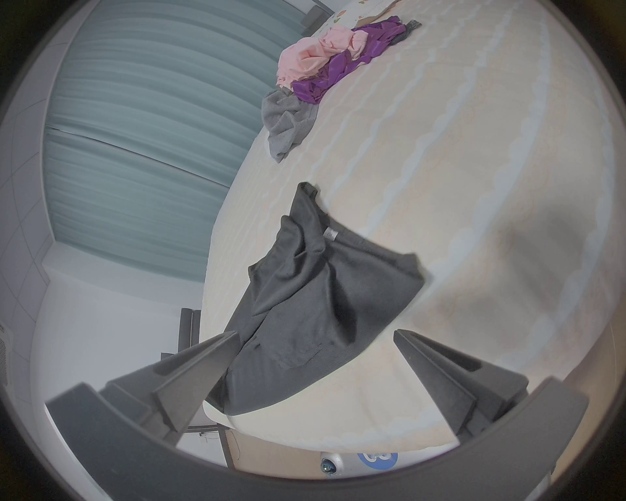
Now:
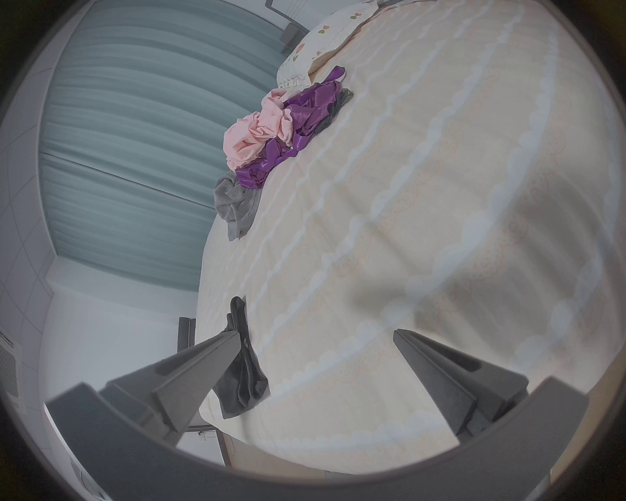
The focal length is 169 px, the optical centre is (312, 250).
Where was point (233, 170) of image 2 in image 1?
[286, 85]
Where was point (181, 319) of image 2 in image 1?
[183, 310]
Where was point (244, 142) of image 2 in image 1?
[308, 53]
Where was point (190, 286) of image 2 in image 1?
[195, 276]
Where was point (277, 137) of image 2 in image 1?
[346, 50]
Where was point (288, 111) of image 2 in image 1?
[359, 31]
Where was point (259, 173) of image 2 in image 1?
[316, 89]
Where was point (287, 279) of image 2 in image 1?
[418, 109]
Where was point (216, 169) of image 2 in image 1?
[229, 144]
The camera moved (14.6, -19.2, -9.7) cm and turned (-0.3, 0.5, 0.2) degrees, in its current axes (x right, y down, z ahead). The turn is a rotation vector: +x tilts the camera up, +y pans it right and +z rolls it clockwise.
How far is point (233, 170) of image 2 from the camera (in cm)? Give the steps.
In image 1: (286, 85)
Lens distortion: too large to triangulate
Depth by eye: about 40.3 cm
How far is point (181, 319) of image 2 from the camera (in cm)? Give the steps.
In image 1: (183, 310)
Lens distortion: too large to triangulate
Depth by eye: about 200.5 cm
